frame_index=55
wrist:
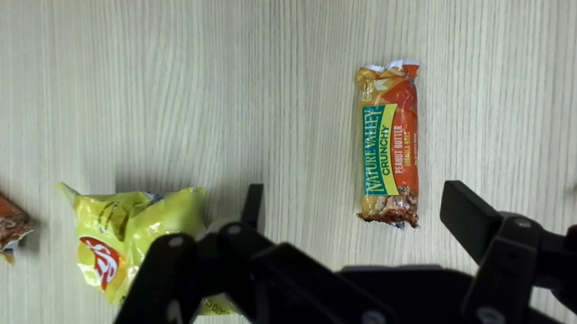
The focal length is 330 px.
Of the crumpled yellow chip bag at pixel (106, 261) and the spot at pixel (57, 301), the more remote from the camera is the spot at pixel (57, 301).
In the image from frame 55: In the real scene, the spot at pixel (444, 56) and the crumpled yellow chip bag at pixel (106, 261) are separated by 0.304 metres, point to point.
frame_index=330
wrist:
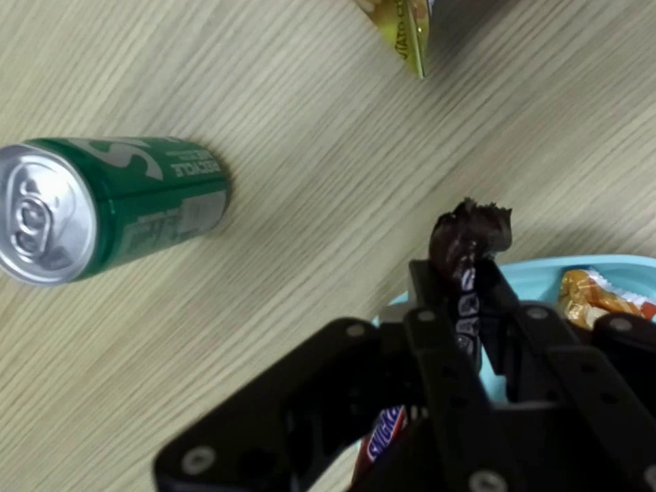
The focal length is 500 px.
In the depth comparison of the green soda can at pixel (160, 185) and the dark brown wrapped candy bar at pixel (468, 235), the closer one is the dark brown wrapped candy bar.
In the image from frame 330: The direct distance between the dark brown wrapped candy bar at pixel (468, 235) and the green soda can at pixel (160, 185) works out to 0.136 metres.
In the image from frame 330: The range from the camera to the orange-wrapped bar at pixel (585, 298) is 0.221 metres.
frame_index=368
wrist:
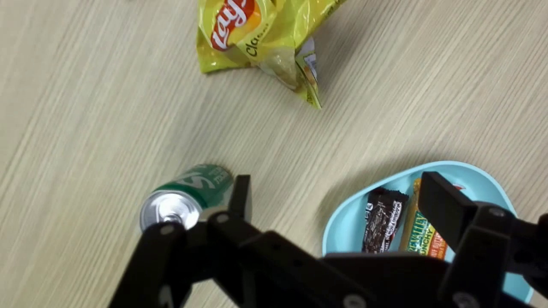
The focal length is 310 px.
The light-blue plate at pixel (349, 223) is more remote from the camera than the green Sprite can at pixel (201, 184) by 0.072 metres.
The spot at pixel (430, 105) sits 0.316 metres from the camera.
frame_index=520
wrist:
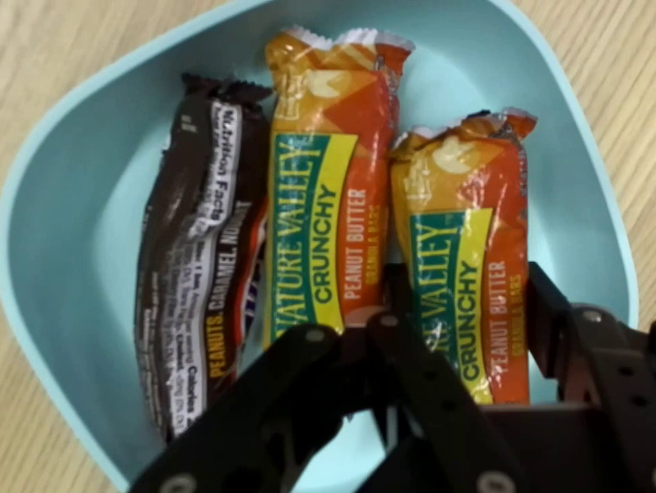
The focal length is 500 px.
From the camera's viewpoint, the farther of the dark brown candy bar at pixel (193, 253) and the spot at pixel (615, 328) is the dark brown candy bar at pixel (193, 253).
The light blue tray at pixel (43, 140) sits 0.144 metres from the camera.
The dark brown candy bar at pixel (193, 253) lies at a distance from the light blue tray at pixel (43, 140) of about 0.050 metres.
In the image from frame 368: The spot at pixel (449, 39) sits 0.307 metres from the camera.
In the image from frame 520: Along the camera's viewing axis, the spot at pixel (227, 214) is 0.148 metres out.
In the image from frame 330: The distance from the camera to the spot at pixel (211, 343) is 0.306 metres.
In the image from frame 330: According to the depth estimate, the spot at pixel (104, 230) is 0.189 metres from the camera.
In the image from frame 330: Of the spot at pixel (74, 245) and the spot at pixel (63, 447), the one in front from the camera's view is the spot at pixel (74, 245).
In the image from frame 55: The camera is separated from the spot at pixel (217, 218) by 0.292 metres.
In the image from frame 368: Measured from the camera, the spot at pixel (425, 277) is 0.085 metres away.
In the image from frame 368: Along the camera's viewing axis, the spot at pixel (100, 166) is 0.352 metres out.
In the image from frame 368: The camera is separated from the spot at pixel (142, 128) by 0.343 metres.
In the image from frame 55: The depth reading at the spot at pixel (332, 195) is 0.274 metres.
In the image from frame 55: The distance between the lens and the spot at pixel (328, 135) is 0.271 metres.
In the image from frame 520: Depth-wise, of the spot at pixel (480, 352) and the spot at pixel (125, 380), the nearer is the spot at pixel (480, 352).
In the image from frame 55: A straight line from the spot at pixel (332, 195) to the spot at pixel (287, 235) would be 0.052 metres long.
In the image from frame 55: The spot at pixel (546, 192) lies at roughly 0.246 metres from the camera.
